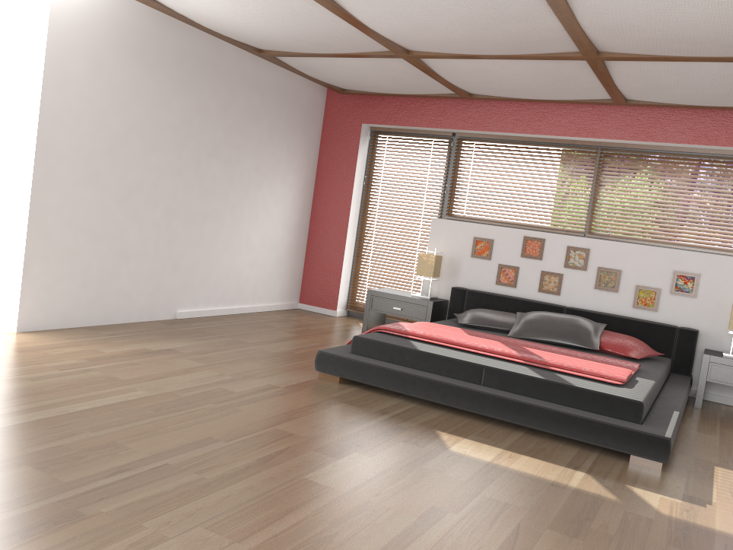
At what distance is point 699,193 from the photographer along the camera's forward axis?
229 inches

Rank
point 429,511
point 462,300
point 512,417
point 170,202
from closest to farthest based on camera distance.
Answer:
point 429,511 → point 512,417 → point 170,202 → point 462,300

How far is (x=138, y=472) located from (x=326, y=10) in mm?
3037

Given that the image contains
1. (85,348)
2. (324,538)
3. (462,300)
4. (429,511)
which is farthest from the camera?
(462,300)

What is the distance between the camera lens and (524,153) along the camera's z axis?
261 inches

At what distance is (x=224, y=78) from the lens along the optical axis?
19.6 feet

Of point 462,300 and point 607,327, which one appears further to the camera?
point 462,300

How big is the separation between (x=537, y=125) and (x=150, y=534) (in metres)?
5.25

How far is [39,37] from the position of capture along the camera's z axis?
14.7 feet

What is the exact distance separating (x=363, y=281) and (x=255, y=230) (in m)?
1.37

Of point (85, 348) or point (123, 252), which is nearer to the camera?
point (85, 348)

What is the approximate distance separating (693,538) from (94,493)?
7.56 ft

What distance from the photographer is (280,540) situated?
7.31ft

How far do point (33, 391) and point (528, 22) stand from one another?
11.0 feet

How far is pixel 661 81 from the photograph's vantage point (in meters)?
4.72

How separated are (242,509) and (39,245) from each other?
3055 millimetres

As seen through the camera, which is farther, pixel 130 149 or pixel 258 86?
pixel 258 86

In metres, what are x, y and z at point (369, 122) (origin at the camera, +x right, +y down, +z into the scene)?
(0.04, -1.63, 7.16)

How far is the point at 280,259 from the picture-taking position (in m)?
7.15

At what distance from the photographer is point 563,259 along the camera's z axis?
6113 mm

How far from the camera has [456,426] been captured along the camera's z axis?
381cm

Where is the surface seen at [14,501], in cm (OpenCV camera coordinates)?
(-116, 75, 225)

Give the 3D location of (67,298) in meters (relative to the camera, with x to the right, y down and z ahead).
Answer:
(-2.17, 0.17, 4.92)
